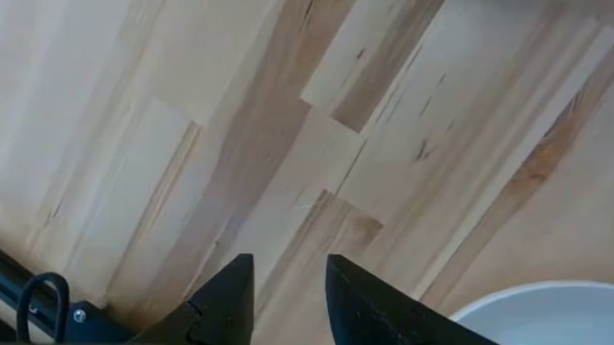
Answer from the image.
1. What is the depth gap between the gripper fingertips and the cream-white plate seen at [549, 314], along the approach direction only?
9.2 cm
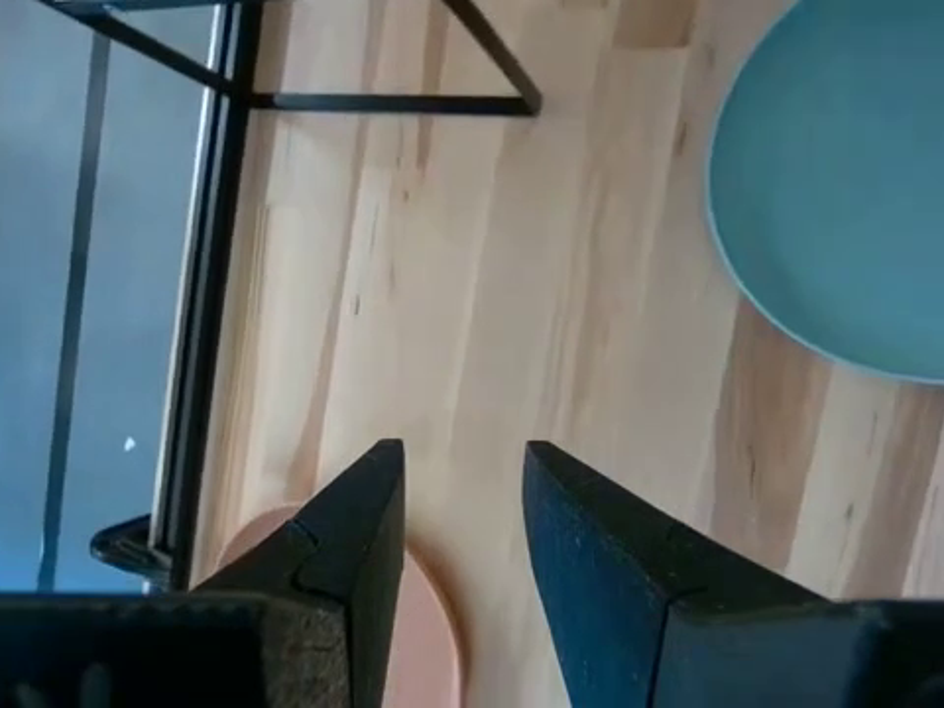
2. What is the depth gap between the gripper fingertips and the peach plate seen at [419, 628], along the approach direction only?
21.2 cm
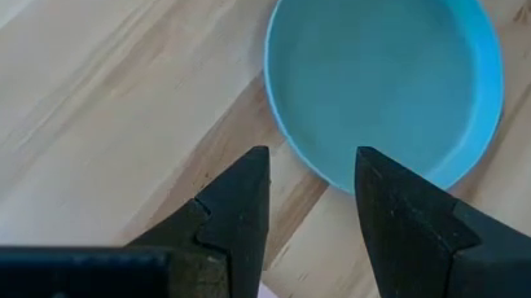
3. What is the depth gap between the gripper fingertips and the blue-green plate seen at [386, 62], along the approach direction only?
21.0 cm
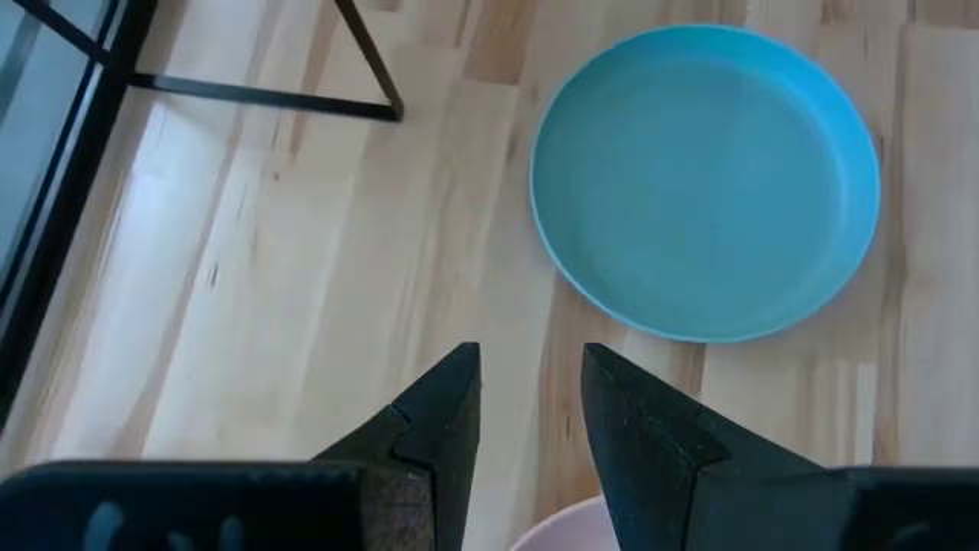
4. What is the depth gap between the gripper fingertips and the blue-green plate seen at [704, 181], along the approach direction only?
19.8 cm
